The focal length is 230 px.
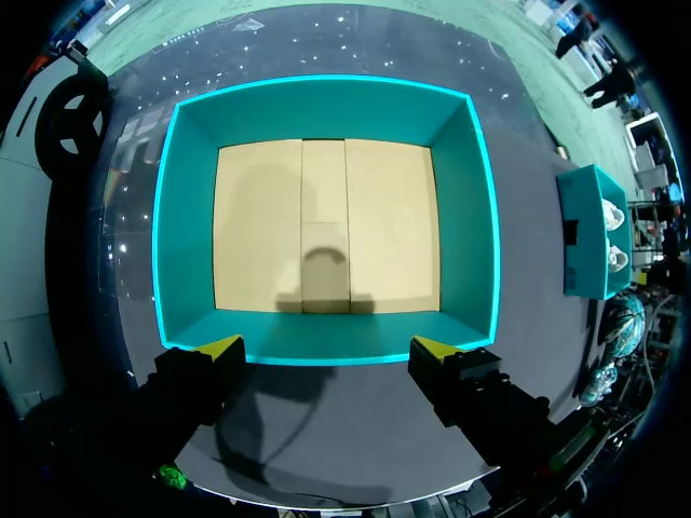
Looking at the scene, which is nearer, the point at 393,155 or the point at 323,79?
the point at 323,79

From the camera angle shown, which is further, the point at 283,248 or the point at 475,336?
the point at 283,248

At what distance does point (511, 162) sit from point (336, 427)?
0.62 meters

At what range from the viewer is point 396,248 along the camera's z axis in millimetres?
331

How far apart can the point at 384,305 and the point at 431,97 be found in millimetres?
295

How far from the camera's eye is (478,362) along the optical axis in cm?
6.1

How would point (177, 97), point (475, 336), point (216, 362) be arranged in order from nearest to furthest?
point (216, 362), point (475, 336), point (177, 97)

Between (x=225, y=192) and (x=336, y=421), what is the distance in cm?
43.4

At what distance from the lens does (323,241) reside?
32.7cm

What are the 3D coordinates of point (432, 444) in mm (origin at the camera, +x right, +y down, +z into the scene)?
(207, 406, 342)

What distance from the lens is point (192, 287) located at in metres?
0.26

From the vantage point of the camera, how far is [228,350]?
8.8cm

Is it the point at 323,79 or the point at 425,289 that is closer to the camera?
the point at 323,79

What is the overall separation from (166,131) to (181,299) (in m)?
0.35

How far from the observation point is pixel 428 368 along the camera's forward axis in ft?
0.27

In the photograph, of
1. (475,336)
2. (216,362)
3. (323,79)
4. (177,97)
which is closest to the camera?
(216,362)

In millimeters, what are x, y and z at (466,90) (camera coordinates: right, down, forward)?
(278, -362, 332)

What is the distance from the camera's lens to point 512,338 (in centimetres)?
34.5

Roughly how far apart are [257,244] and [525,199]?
516 mm

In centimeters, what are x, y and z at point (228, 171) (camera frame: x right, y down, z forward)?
(-17.6, -14.0, 31.9)

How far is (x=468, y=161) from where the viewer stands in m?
0.23

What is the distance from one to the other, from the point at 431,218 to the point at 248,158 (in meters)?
0.30

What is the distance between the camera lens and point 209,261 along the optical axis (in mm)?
315
